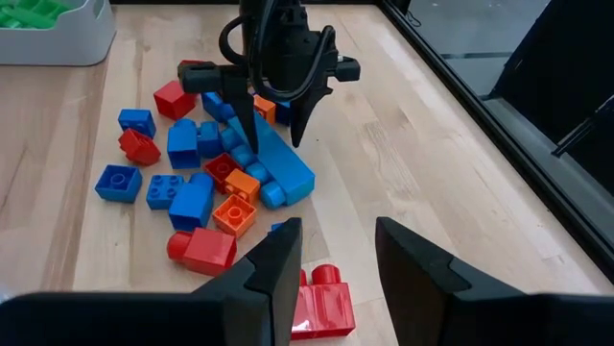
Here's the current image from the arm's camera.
| jaw tips to the small blue block located at 165,184 forward along the gripper's axis | 206 mm |
| jaw tips to the red one-stud block located at 203,248 forward along the gripper's axis | 141 mm |
| the red one-stud block located at 203,248 horizontal side vs hand | Left |
